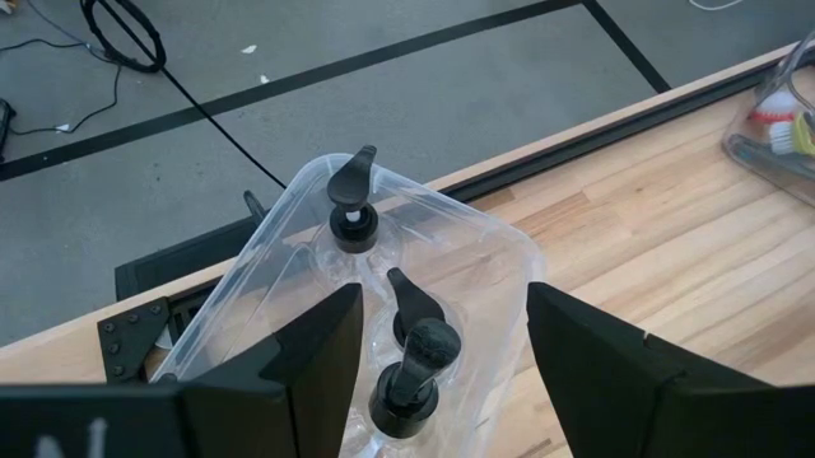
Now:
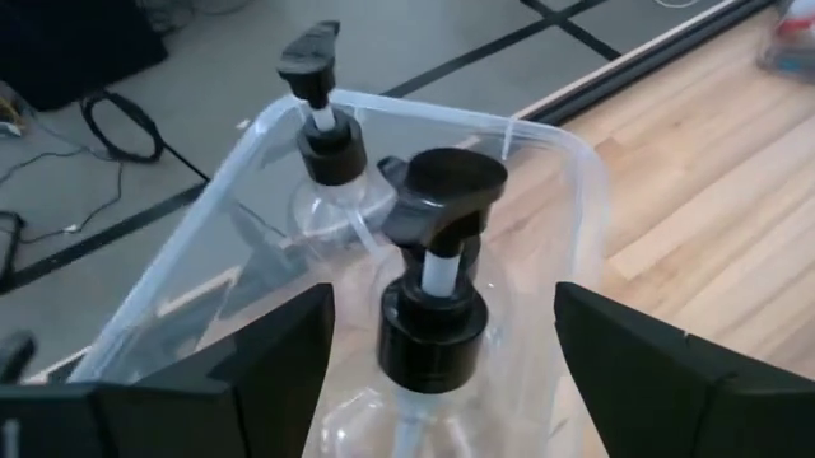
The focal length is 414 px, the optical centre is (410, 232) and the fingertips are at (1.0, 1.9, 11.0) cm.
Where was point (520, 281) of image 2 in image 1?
[480, 306]
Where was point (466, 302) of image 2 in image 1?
[425, 398]
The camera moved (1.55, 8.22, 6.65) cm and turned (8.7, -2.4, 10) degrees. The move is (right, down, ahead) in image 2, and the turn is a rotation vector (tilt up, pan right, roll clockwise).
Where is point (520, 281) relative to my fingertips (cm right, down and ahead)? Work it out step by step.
Same point in image 1: (480, 306)
Lens distortion: small
Without the rotation = (480, 306) rotated by (-8.7, 2.4, -10) degrees = (519, 358)
Shift in y = 358 − 281 = 77 px
Pixels from centre = 358 − 232 = 126 px
Depth = (focal length × move down − pixels from centre × move ahead) ÷ shift = (414 × 8.22 − 126 × 6.65) ÷ 77 = (3403.08 − 837.9) ÷ 77 = 2565.18 ÷ 77 = 33.3 cm
Right of the camera = (x − centre x) × depth ÷ focal length = (520 − 410) × 33.3 ÷ 414 = 8.8 cm
Down from the camera = (y − centre y) × depth ÷ focal length = (281 − 232) × 33.3 ÷ 414 = 3.9 cm
Offset = (right, down, depth) − fingertips = (8.8, 3.9, 33.3) − (1.0, 1.9, 11.0) = (7.8, 2.0, 22.3) cm
Would closing now pinch that exact spot? no
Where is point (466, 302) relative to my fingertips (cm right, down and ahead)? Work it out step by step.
Same point in image 1: (425, 398)
Lens distortion: small
Without the rotation = (425, 398) rotated by (-8.7, 2.4, -10) degrees = (481, 470)
Shift in y = 470 − 302 = 168 px
Pixels from centre = 470 − 232 = 238 px
Depth = (focal length × move down − pixels from centre × move ahead) ÷ shift = (414 × 8.22 − 238 × 6.65) ÷ 168 = (3403.08 − 1582.7) ÷ 168 = 1820.38 ÷ 168 = 10.8 cm
Right of the camera = (x − centre x) × depth ÷ focal length = (466 − 410) × 10.8 ÷ 414 = 1.5 cm
Down from the camera = (y − centre y) × depth ÷ focal length = (302 − 232) × 10.8 ÷ 414 = 1.8 cm
Offset = (right, down, depth) − fingertips = (1.5, 1.8, 10.8) − (1.0, 1.9, 11.0) = (0.5, -0.1, -0.2) cm
Would closing now pinch that exact spot? yes
